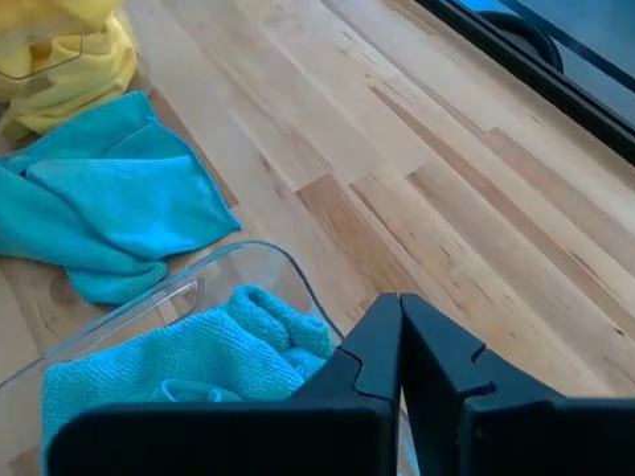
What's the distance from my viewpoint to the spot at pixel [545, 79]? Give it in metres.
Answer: The depth is 0.418 metres.
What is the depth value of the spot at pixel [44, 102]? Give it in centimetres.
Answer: The depth is 40.5 centimetres.
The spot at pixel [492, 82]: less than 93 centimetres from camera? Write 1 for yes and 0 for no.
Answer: 1
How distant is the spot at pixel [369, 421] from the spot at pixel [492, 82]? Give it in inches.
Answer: roughly 19.0 inches
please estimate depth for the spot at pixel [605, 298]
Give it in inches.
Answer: Close to 12.4 inches.
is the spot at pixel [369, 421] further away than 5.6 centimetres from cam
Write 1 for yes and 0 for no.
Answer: 0
